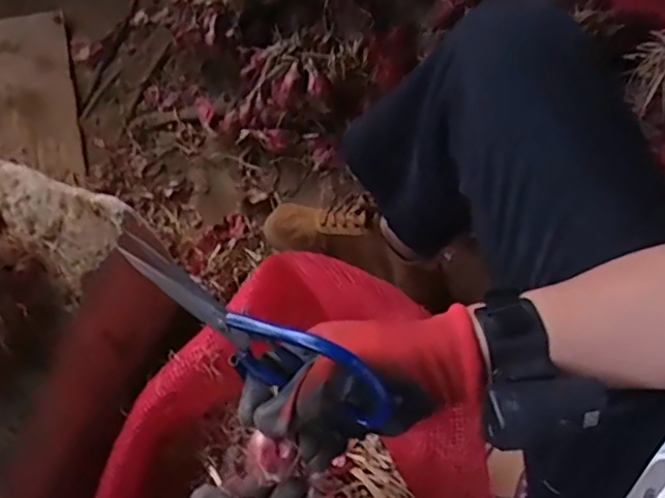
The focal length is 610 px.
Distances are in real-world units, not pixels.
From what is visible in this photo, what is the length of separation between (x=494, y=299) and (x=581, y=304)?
5.3 cm

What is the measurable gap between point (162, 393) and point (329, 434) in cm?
16.2

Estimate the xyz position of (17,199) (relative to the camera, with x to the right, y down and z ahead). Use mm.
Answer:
(-294, -46, 587)

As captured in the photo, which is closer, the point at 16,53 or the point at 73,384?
the point at 73,384

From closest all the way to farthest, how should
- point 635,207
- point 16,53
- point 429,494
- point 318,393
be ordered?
point 318,393, point 635,207, point 429,494, point 16,53

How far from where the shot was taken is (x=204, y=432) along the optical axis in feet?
1.760

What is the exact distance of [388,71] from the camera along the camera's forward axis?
998mm

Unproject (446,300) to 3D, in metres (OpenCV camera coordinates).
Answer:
(0.159, 0.071, 0.849)

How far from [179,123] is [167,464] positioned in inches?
24.50

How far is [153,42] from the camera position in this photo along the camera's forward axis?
1060 millimetres

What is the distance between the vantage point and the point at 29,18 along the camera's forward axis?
3.546 ft

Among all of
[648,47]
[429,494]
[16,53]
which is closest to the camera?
[429,494]

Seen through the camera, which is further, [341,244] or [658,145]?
[658,145]

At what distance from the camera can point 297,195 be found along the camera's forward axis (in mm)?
990

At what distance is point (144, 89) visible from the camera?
1.032 m

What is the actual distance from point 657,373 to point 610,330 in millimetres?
35

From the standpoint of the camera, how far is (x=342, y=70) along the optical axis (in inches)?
37.90

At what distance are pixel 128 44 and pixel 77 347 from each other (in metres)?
0.669

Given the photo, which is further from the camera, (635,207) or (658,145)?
(658,145)

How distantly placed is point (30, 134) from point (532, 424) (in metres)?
0.924

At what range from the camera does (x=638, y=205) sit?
16.70 inches

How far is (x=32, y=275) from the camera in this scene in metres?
0.513

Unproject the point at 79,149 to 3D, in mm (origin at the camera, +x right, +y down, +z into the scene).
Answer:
(-395, -156, 978)
